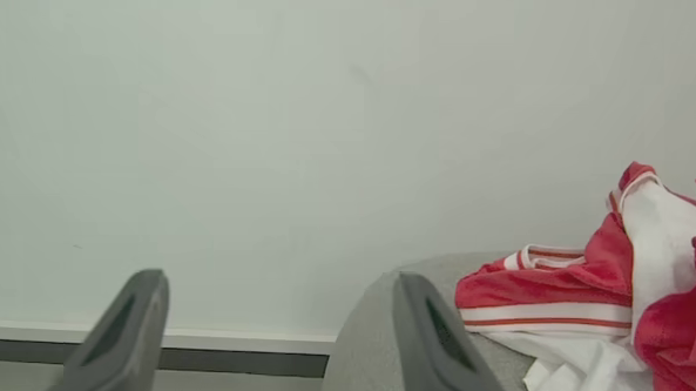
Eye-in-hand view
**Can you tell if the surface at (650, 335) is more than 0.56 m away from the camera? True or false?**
False.

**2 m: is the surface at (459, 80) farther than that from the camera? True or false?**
False.

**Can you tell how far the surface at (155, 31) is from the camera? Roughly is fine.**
0.63 m.

